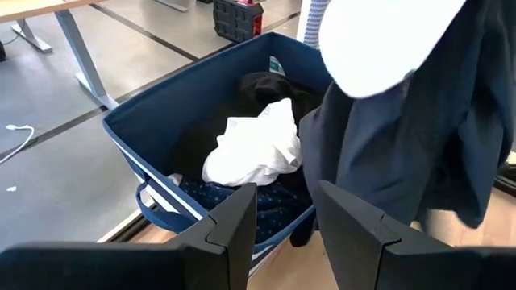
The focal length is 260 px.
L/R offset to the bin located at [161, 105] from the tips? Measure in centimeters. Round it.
17 left
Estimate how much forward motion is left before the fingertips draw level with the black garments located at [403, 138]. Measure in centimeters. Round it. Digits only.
8
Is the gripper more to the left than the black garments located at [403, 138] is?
Yes
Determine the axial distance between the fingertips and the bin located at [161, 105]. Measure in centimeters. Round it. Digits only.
31
